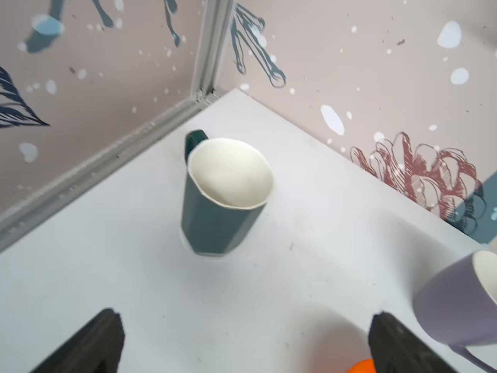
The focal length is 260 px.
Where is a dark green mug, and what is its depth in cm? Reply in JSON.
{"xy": [228, 171], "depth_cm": 28.5}
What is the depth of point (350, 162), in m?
0.522
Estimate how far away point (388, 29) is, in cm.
40.7
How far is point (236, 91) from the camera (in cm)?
55.6
